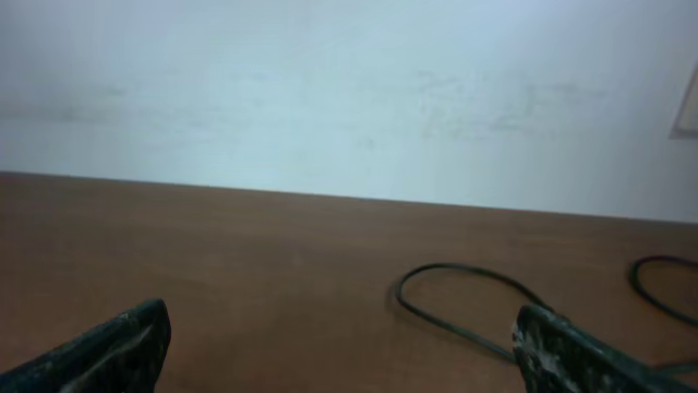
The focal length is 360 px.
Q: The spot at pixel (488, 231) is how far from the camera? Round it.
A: The camera is 20 inches from the spot at pixel (488, 231).
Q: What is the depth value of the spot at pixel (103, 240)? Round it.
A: About 20 inches from the camera.
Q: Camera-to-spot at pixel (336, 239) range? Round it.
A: 19 inches or so.
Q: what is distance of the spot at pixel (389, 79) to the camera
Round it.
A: Depth: 21 inches.
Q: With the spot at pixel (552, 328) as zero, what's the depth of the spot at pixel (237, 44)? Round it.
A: Approximately 18 inches.
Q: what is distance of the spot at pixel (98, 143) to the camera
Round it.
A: Estimated at 27 inches.
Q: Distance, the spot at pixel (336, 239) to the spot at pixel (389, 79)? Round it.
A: That's roughly 10 inches.
